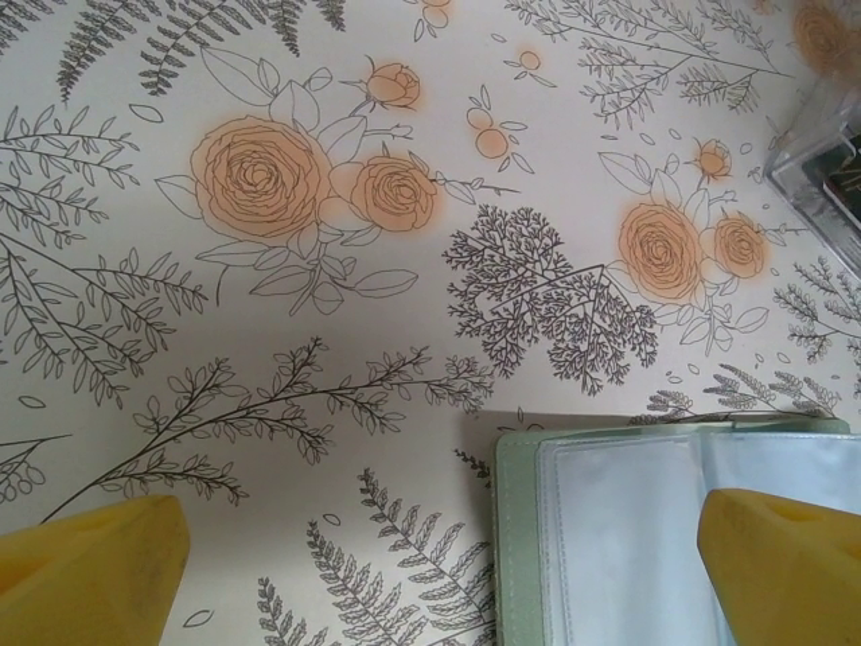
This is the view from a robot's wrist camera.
| the card holder @ (646, 539) offset above or below gripper aim (wrist camera) | down by 6.7 cm |
| the card holder @ (646, 539) L/R of the jaws | right |
| approach-axis distance from the jaw tips to the card holder @ (646, 539) | 5.5 cm |
